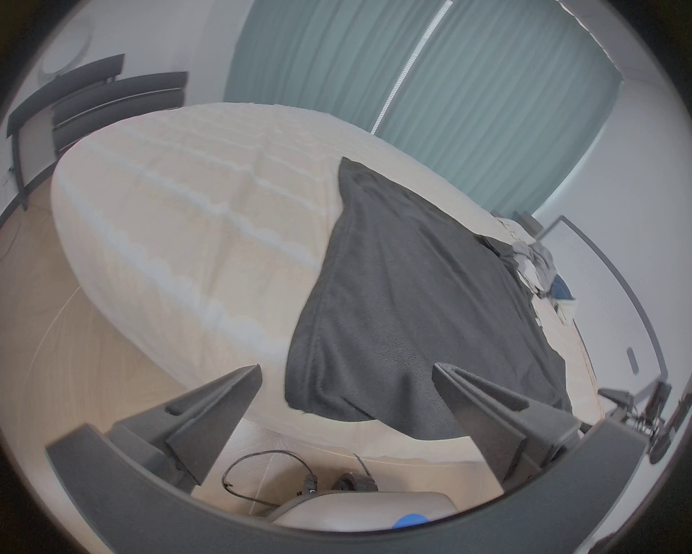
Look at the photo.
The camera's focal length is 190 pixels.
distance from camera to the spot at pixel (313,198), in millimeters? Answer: 212 mm.
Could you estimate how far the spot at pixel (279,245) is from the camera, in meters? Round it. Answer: 0.15 m.
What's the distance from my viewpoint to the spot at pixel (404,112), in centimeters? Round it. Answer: 115 cm.
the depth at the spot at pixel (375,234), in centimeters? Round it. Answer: 21 cm.
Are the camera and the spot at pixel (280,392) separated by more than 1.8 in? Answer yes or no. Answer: Yes.
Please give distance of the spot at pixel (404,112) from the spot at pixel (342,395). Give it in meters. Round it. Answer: 1.80 m.
